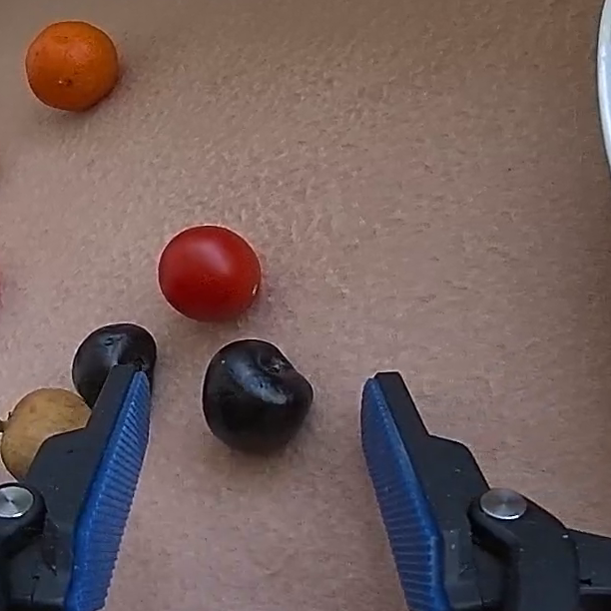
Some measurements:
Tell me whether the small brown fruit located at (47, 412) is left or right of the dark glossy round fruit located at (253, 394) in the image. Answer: Left.
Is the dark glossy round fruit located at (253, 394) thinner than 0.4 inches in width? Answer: No.
